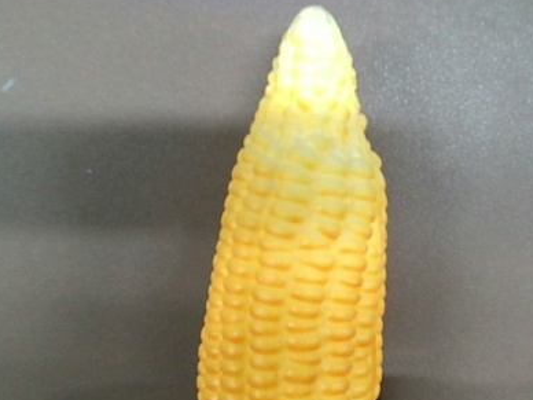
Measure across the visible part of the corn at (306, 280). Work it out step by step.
Actual span ≈ 3.9 cm
Edge pixels: (211, 277), (383, 284)
Apparent span = √((383 - 211)² + (284 - 277)²) = 172 px
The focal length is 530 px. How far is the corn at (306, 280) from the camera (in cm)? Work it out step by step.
Depth = focal length × actual span / apparent span = 530 × 3.9 / 172 = 12.0 cm
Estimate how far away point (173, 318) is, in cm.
15.2
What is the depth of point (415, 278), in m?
0.149
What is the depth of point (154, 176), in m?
0.145
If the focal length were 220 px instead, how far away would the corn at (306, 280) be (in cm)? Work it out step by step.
Depth = focal length × actual span / apparent span = 220 × 3.9 / 172 = 5.0 cm
